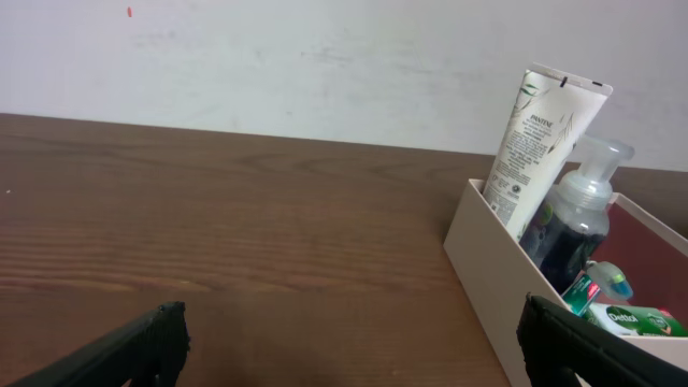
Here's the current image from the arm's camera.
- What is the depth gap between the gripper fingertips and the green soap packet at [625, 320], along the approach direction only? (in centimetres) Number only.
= 15.7
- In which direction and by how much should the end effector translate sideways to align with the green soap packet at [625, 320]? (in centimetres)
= right by 24.8
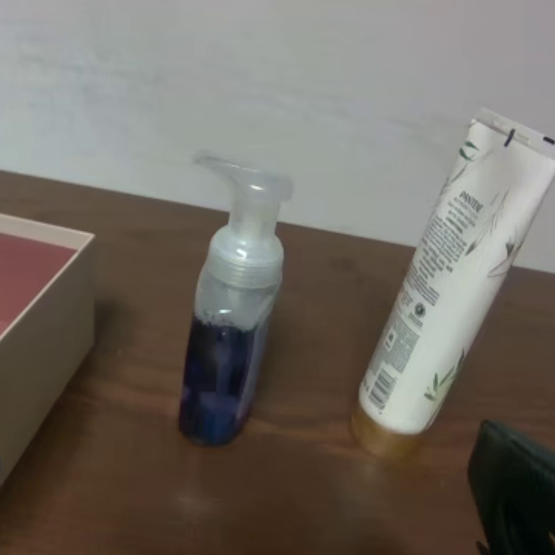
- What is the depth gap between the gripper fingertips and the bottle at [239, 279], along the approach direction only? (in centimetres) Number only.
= 16.3
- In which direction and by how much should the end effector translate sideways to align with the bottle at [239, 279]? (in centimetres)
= right by 0.7
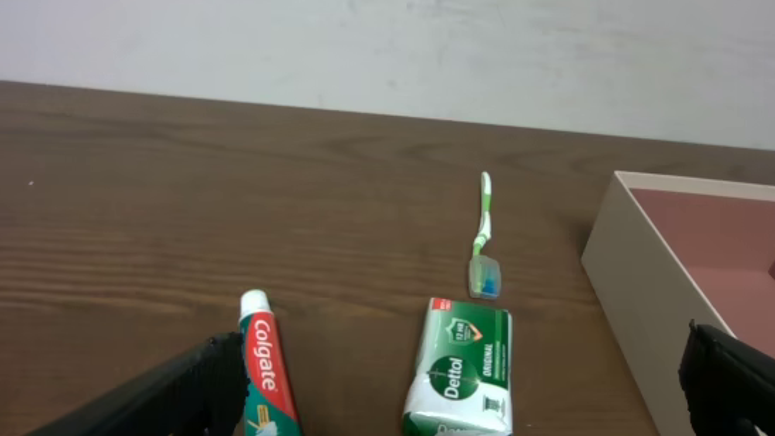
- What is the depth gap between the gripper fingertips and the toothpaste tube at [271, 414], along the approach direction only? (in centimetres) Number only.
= 8.7
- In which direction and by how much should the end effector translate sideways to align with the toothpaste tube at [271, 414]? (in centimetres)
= left by 9.3
